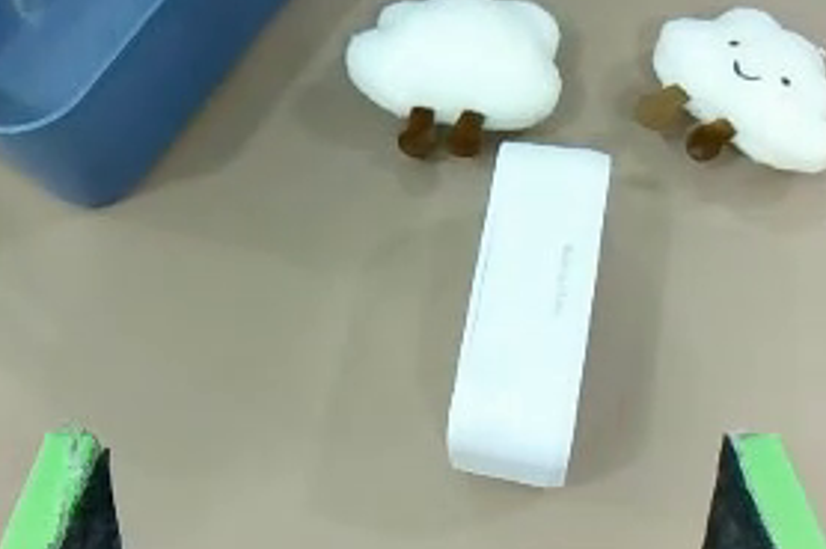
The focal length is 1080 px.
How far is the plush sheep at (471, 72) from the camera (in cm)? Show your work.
Actual size ≈ 9.8 cm
Edges: (353, 79), (557, 67)
Size in the image = √((557 - 353)² + (79 - 67)²) = 204 px
Depth = focal length · actual size / size in the image = 1080 · 9.8 / 204 = 51.9 cm
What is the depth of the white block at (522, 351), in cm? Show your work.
Actual size ≈ 13.6 cm
Edges: (503, 477), (555, 146)
Size in the image = √((555 - 503)² + (477 - 146)²) = 335 px
Depth = focal length · actual size / size in the image = 1080 · 13.6 / 335 = 43.8 cm
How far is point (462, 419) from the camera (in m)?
0.397
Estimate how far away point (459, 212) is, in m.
0.510
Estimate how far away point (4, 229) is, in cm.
53.3
